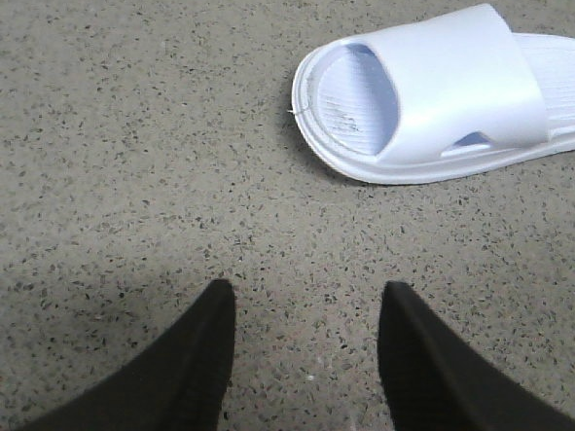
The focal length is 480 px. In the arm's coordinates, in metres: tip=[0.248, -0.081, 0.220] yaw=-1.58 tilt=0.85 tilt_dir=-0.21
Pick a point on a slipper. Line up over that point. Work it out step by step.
Slipper: at (450, 95)
Going straight down, the gripper lands at: (247, 361)
Error right in the image ≈ 0.085 m
Error up in the image ≈ 0.123 m
Image right, in the arm's axes = (cos(yaw), sin(yaw)) = (cos(-1.58), sin(-1.58)) = (-0.009, -1.000)
Image up, in the arm's axes = (-sin(yaw), cos(yaw)) = (1.000, -0.009)
Move = error right · image right + error up · image up = 0.085 · (-0.009, -1.000) + 0.123 · (1.000, -0.009) = (0.122, -0.086) m
Target = tip + move = (0.248, -0.081) + (0.122, -0.086) = (0.370, -0.167) m
Length of the move = √(0.122² + (-0.086)²) = 0.149 m
Already lined up (within 0.02 m)? 0.149 ≥ 0.02, so no
